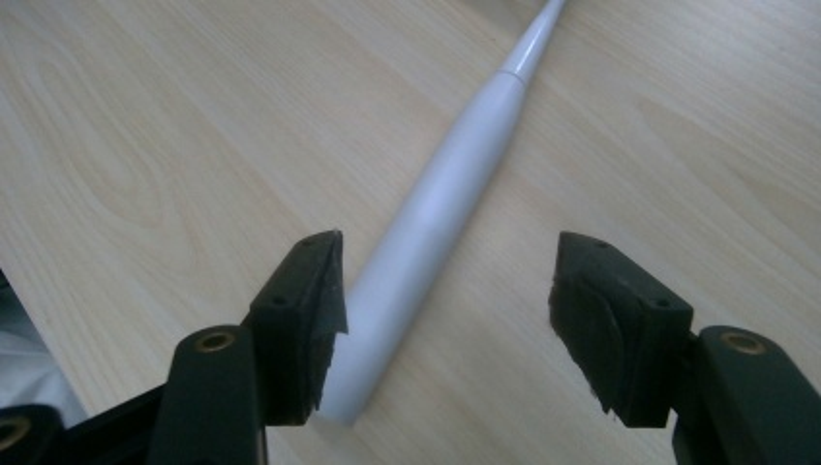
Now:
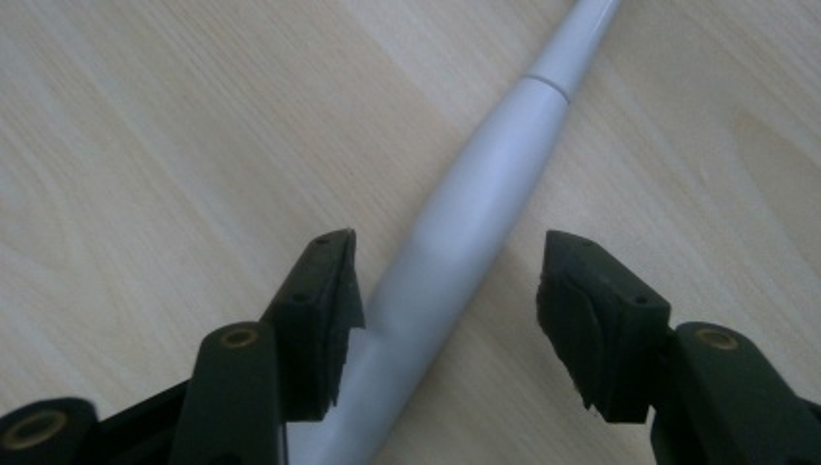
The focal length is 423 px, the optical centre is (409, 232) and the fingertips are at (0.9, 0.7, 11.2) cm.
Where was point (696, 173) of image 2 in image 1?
[620, 136]
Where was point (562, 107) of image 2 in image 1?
[522, 92]
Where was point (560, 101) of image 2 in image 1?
[521, 88]
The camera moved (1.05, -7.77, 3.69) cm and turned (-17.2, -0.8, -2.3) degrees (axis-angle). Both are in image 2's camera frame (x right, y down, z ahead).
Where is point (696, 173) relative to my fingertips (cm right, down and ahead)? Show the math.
Same point in image 1: (620, 136)
Lens distortion: small
Corrected for the turn = (620, 136) rotated by (17.2, 0.8, 2.3) degrees = (661, -3)
Parallax in y = -3 − 173 = -176 px
Pixels from centre = -3 − 232 = -235 px
Depth = (focal length × move down − pixels from centre × move ahead) / parallax = (423 × (-7.77) − (-235) × 3.69) / (-176) = (-3286.71 − (-867.15)) / (-176) = -2419.56 / (-176) = 13.7 cm
Right of the camera = (x − centre x) × depth / focal length = (696 − 409) × 13.7 / 423 = 9.3 cm
Down from the camera = (y − centre y) × depth / focal length = (173 − 232) × 13.7 / 423 = -1.9 cm
Offset = (right, down, depth) − fingertips = (9.3, -1.9, 13.7) − (0.9, 0.7, 11.2) = (8.4, -2.6, 2.5) cm
Between the fingers? no
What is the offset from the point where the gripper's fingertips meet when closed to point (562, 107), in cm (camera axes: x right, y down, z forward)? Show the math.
Same point in image 1: (522, 92)
Lens distortion: small
Corrected for the turn = (522, 92) rotated by (17.2, 0.8, 2.3) degrees = (557, -65)
Parallax in y = -65 − 107 = -172 px
Pixels from centre = -65 − 232 = -297 px
Depth = (focal length × move down − pixels from centre × move ahead) / parallax = (423 × (-7.77) − (-297) × 3.69) / (-172) = (-3286.71 − (-1095.93)) / (-172) = -2190.78 / (-172) = 12.7 cm
Right of the camera = (x − centre x) × depth / focal length = (562 − 409) × 12.7 / 423 = 4.6 cm
Down from the camera = (y − centre y) × depth / focal length = (107 − 232) × 12.7 / 423 = -3.8 cm
Offset = (right, down, depth) − fingertips = (4.6, -3.8, 12.7) − (0.9, 0.7, 11.2) = (3.7, -4.5, 1.5) cm
Between the fingers? no
